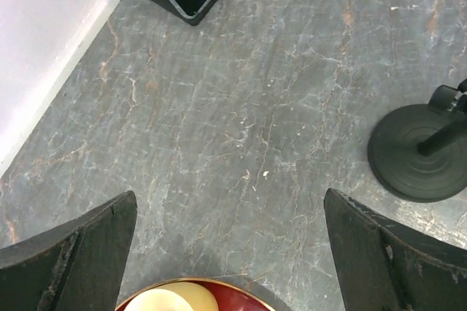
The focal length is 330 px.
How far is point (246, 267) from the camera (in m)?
0.393
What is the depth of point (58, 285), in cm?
8.3
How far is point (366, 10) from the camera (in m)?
0.425
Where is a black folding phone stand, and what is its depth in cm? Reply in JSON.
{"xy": [422, 147], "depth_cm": 34.5}
